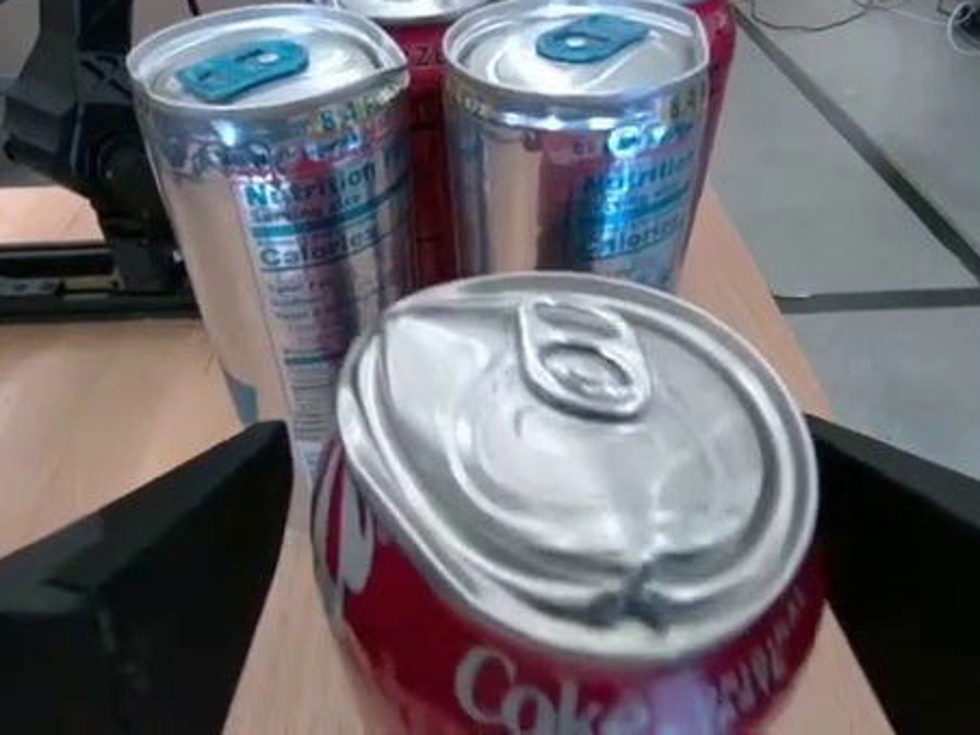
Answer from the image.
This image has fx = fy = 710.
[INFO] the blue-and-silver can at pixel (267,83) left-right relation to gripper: Left
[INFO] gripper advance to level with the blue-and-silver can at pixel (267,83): 4.8 cm
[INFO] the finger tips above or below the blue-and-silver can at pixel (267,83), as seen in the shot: Below
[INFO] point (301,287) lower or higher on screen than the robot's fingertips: Higher
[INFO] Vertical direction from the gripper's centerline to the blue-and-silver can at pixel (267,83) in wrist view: Up
